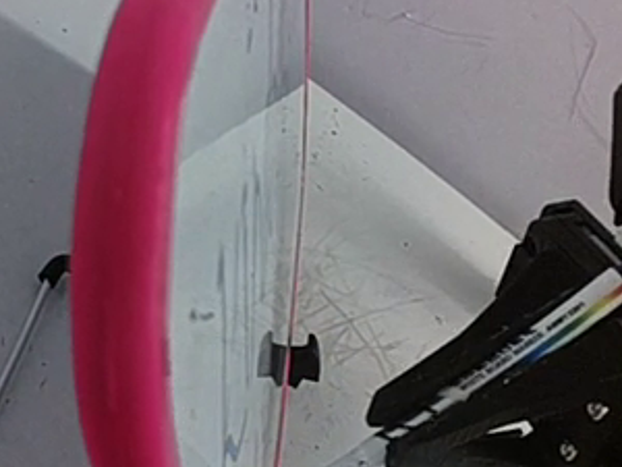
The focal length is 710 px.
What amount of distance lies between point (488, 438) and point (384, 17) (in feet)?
1.889

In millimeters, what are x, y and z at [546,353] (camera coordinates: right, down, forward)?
(70, 35, 200)

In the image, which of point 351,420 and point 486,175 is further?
point 486,175

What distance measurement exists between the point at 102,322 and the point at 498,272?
0.676 m

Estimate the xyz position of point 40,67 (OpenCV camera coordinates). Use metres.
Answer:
(-0.201, -0.125, 0.493)

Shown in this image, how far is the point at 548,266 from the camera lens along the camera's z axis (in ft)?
0.724

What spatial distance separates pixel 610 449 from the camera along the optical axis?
215mm

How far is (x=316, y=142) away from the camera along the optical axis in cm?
65.1

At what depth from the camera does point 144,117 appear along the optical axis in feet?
0.142

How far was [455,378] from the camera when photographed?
0.201 m

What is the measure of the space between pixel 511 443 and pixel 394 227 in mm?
418

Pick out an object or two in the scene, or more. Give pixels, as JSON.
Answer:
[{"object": "wire stand", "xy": [5, 380]}]

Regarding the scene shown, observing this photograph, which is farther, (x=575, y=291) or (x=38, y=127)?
(x=38, y=127)

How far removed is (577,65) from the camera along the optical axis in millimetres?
687

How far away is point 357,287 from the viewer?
53.6 cm

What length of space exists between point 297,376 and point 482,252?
0.328 m

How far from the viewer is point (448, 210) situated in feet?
2.345

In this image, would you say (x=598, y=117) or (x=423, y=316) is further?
(x=598, y=117)
